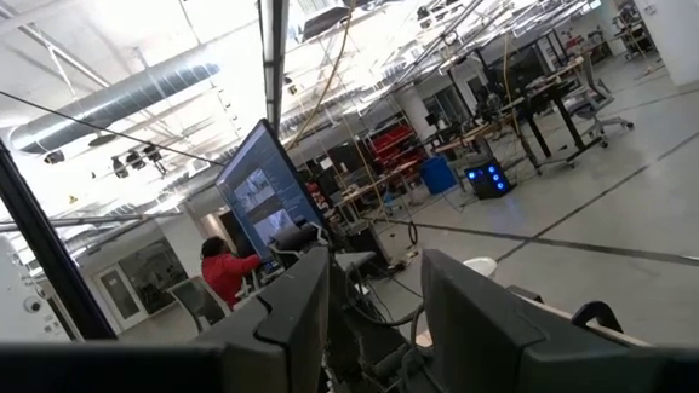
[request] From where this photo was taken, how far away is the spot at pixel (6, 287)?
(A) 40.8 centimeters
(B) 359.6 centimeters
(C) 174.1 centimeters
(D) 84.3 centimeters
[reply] (B) 359.6 centimeters
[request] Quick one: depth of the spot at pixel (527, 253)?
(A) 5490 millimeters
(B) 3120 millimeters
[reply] (B) 3120 millimeters
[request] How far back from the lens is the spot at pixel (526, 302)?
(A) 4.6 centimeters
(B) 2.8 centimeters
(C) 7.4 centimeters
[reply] (C) 7.4 centimeters
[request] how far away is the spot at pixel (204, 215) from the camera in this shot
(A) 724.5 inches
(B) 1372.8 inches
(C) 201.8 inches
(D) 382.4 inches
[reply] (C) 201.8 inches
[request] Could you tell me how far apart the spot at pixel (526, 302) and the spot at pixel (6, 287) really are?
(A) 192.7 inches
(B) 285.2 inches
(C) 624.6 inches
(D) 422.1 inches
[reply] (A) 192.7 inches
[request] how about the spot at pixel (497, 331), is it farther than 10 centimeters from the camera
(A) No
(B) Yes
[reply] (A) No
